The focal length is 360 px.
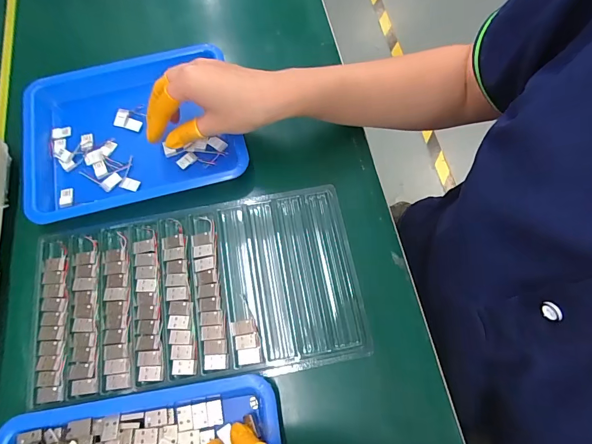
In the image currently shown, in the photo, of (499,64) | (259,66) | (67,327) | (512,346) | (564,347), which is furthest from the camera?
(259,66)

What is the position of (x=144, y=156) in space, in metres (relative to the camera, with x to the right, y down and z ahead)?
(-0.160, -0.069, 0.379)

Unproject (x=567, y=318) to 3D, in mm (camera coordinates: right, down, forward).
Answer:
(139, 49, 183)

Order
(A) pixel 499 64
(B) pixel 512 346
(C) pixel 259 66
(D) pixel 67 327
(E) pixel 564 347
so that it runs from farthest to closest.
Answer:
(C) pixel 259 66
(D) pixel 67 327
(A) pixel 499 64
(B) pixel 512 346
(E) pixel 564 347

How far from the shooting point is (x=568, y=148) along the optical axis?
191 millimetres

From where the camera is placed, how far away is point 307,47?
16.86 inches

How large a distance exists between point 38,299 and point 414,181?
3.693ft

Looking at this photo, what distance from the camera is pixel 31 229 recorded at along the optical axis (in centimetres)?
34.8

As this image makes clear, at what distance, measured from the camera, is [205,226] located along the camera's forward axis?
34.9 centimetres

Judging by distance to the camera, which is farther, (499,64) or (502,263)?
(499,64)

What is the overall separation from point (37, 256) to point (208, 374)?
202 mm

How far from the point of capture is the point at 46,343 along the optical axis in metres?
0.315

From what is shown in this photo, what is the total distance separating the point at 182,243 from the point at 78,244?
0.101 metres

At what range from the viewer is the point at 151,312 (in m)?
0.322

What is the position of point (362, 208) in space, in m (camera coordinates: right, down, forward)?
(0.068, -0.014, 0.368)

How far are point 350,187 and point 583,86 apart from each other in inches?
8.37

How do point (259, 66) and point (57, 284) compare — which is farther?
point (259, 66)

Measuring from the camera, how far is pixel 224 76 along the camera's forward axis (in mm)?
303

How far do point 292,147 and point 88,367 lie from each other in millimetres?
289

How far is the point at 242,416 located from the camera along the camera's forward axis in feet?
0.974

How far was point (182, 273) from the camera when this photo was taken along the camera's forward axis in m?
0.333

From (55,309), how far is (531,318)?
37.2 cm

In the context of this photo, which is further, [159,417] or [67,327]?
[67,327]
